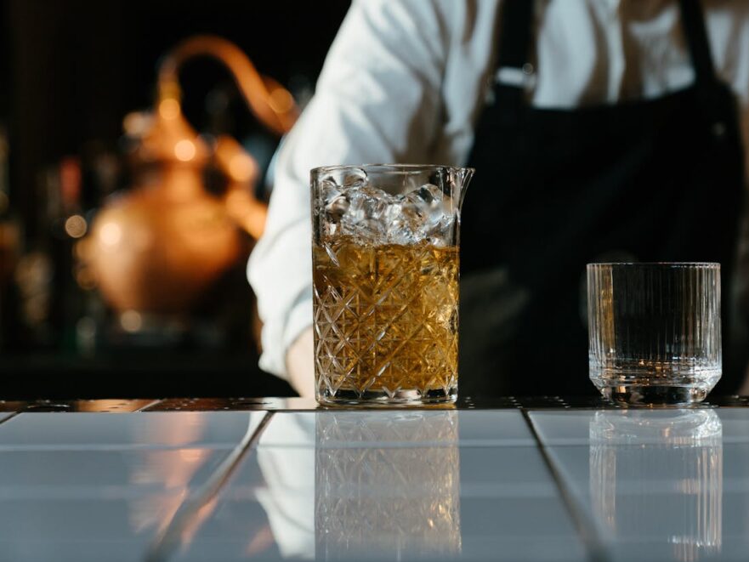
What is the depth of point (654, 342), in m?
0.69
